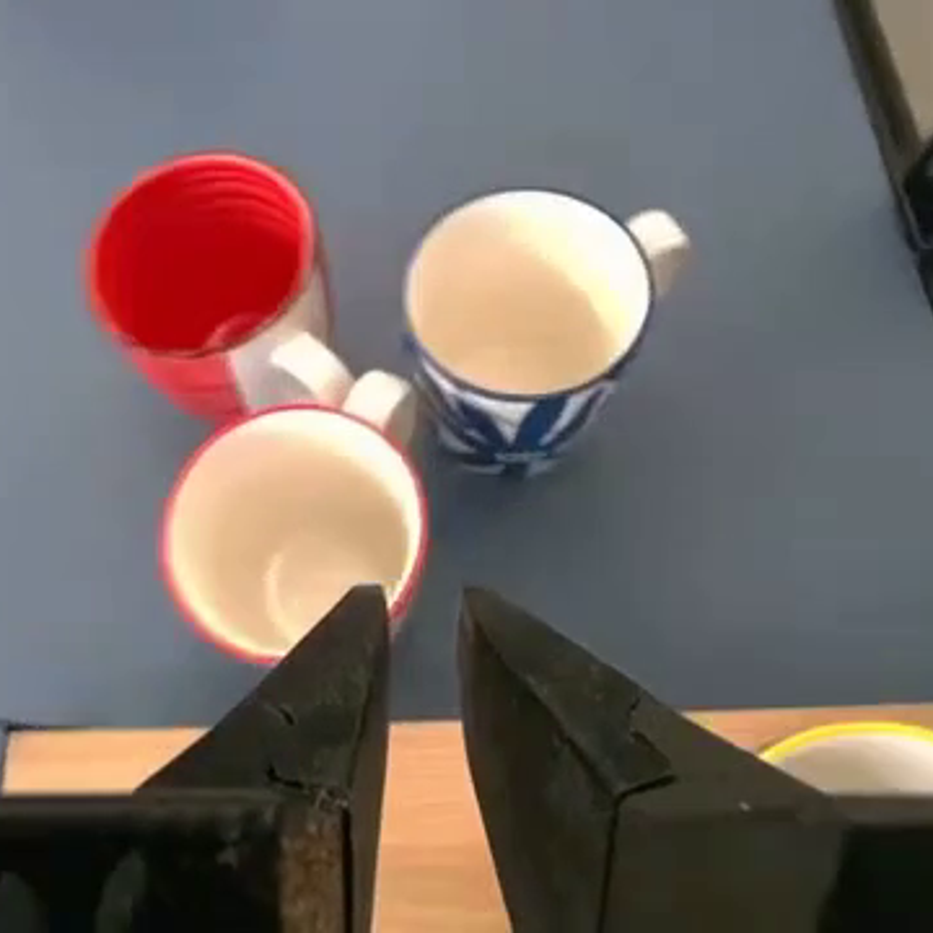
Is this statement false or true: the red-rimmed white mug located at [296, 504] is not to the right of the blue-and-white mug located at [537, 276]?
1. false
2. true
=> 2
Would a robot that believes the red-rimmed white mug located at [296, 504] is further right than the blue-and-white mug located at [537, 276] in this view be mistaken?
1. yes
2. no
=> 1
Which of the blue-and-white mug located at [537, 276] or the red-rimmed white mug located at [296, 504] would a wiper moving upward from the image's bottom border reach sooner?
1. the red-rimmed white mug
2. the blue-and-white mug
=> 1
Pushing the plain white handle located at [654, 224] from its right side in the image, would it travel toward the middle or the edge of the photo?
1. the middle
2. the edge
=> 1
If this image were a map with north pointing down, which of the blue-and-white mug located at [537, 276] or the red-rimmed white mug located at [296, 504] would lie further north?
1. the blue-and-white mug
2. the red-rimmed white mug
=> 2
